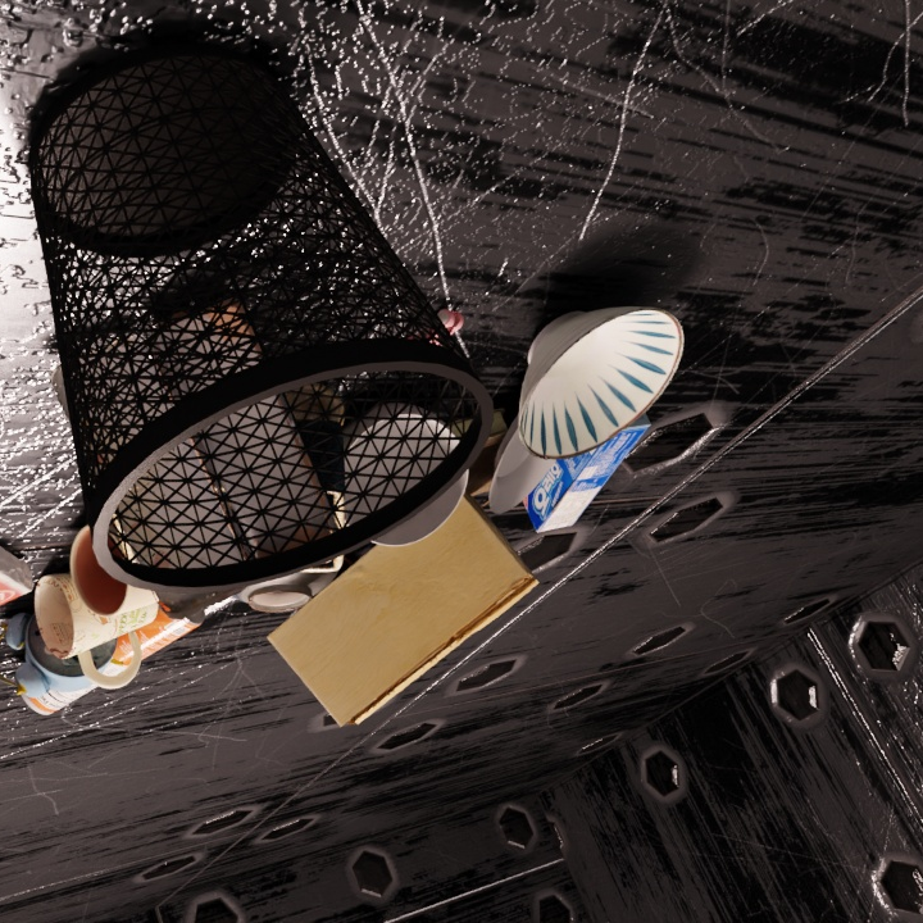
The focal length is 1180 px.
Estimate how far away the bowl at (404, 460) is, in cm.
110.4
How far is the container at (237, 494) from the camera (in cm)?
98.3
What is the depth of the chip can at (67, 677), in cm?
125.4
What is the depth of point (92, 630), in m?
1.107
